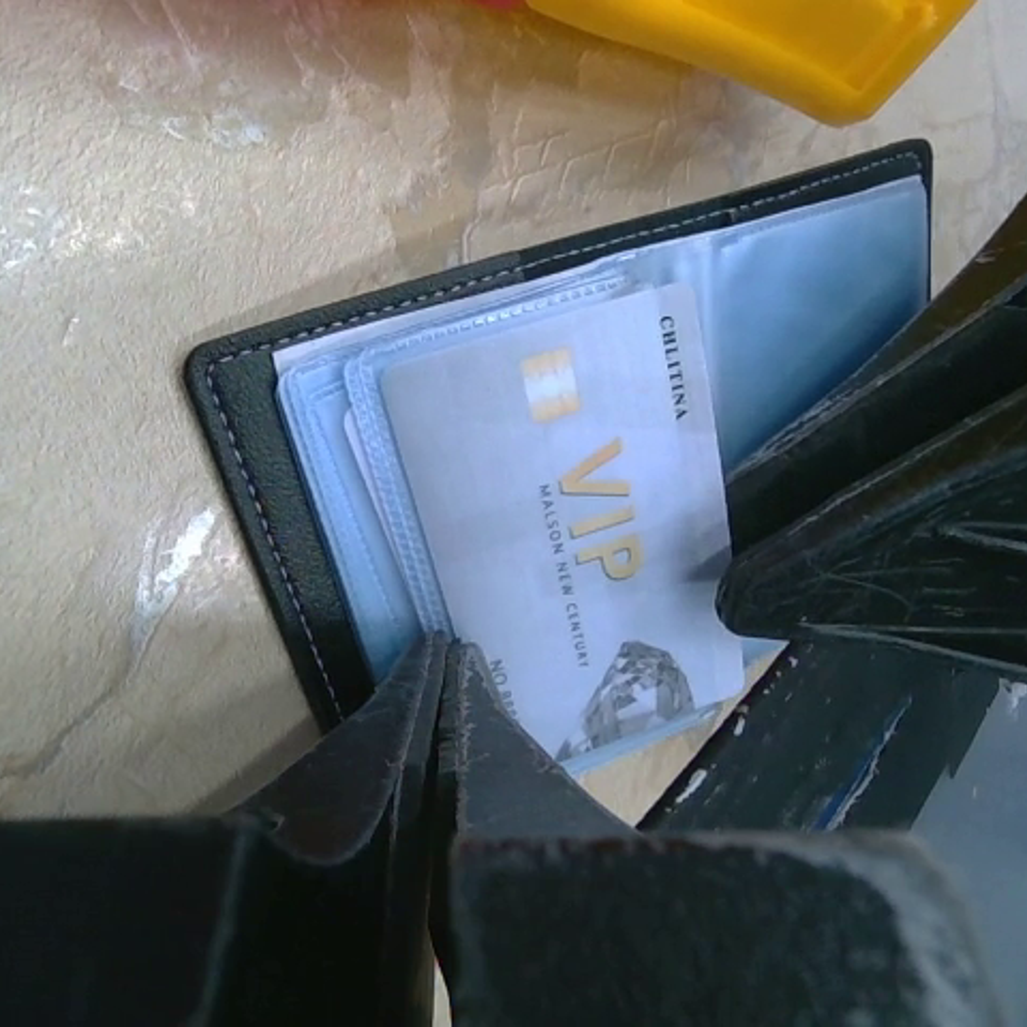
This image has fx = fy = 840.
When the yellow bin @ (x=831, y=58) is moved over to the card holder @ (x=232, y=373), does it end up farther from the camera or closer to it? Closer.
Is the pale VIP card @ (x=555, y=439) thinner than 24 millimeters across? No.
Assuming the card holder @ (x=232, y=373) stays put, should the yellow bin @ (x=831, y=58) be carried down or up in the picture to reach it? Down.
